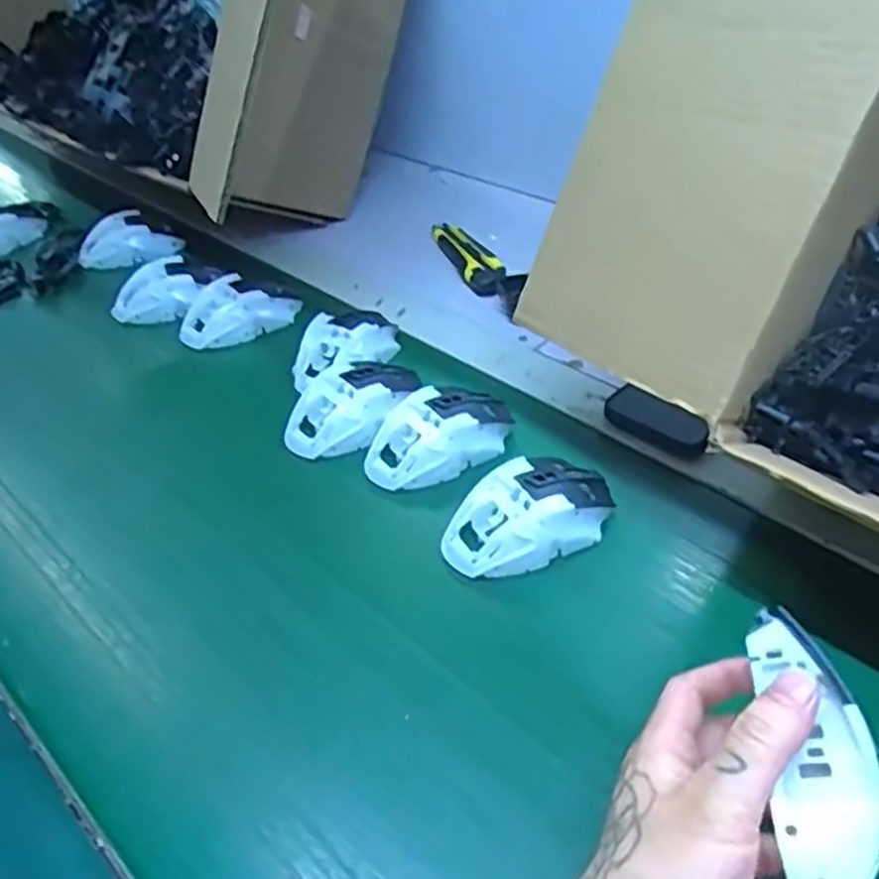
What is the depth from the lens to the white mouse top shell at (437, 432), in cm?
56.7
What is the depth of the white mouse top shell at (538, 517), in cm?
50.1
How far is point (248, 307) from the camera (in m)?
0.699
